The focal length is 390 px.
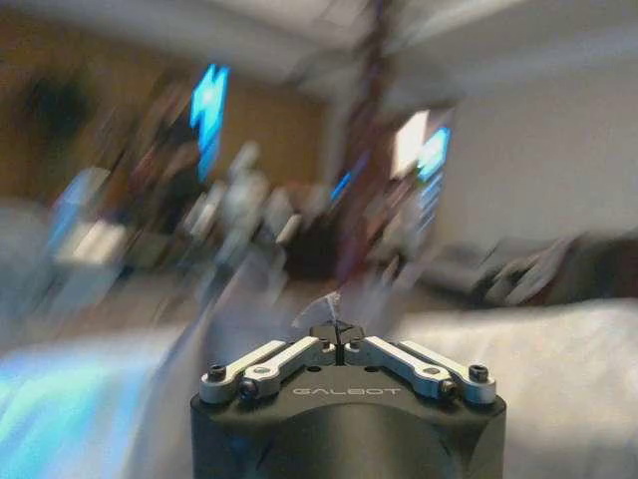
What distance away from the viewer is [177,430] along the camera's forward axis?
0.389m
